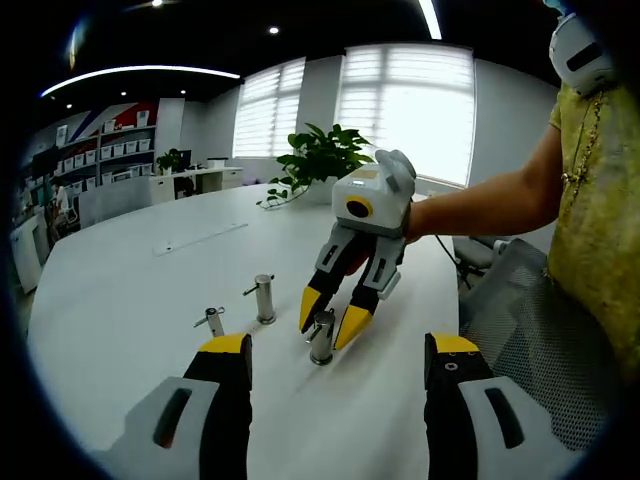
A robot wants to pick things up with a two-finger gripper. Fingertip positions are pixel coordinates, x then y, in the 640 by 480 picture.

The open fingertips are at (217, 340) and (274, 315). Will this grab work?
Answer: No

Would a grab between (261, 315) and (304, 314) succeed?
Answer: No

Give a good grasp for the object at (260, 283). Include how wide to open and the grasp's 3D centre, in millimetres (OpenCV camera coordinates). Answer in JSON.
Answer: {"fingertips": [[237, 304], [287, 292]], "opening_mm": 67, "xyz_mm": [-88, 68, 245]}

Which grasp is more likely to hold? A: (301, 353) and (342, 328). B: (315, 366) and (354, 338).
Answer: A

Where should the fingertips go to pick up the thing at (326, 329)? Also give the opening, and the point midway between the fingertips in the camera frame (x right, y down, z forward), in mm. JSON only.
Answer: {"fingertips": [[309, 328], [334, 350]], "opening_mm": 38, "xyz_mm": [-13, 97, 198]}

